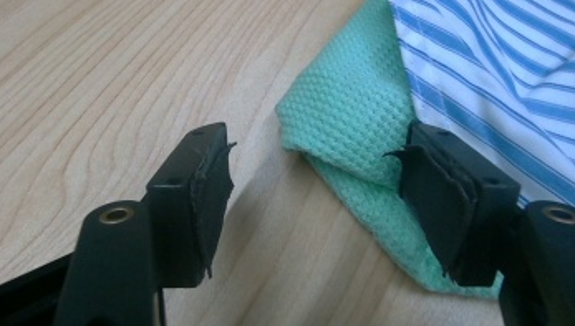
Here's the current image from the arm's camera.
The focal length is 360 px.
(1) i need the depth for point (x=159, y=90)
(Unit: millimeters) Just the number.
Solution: 133
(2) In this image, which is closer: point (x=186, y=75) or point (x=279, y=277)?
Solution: point (x=279, y=277)
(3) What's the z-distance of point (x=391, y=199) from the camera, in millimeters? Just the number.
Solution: 99
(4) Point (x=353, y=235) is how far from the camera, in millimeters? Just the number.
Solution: 109
